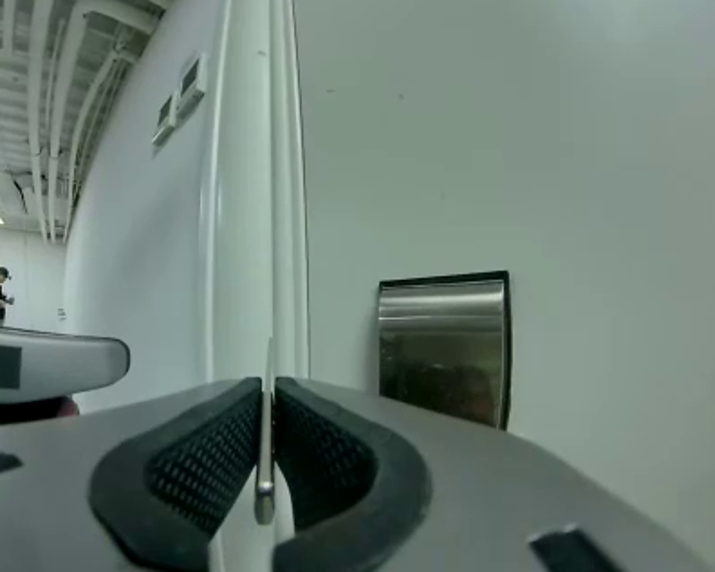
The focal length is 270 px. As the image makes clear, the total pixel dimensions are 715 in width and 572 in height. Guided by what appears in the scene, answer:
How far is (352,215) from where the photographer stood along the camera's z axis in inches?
7.07

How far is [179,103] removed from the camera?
0.324m

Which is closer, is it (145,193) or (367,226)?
(367,226)

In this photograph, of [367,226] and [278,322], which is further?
[278,322]

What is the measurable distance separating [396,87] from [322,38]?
0.108m

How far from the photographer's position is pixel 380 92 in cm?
16.5

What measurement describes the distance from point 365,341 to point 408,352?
33 mm

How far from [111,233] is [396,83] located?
0.901 metres

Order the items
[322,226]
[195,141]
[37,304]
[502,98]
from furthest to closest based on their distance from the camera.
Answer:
[37,304] > [195,141] > [322,226] > [502,98]

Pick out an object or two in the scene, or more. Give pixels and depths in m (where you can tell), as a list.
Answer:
- thin metal key (266, 428)
- plate (443, 345): 0.142 m

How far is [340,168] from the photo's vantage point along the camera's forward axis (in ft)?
0.603

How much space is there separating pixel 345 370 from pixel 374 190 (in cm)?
11.8

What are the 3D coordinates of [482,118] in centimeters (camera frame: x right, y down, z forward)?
(7.4, -8.7, 13.5)

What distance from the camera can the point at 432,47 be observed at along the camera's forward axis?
0.472 feet

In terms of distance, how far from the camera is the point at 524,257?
0.130 metres

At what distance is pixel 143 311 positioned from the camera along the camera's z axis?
0.387 m

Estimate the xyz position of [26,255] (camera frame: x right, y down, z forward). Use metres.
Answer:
(-5.100, -0.295, 2.242)

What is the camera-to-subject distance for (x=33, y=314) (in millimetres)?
2324
